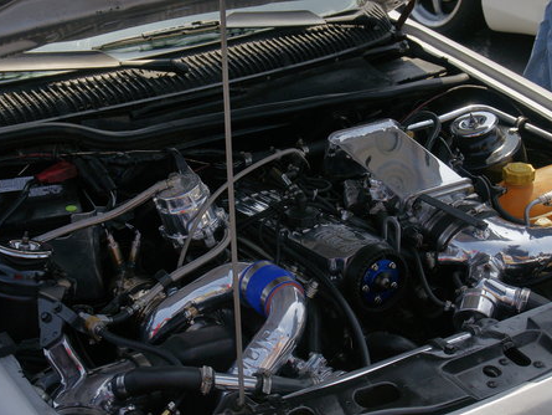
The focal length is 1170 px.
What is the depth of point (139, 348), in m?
2.07
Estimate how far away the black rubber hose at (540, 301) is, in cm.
211.5
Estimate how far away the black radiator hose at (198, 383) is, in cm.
197.4
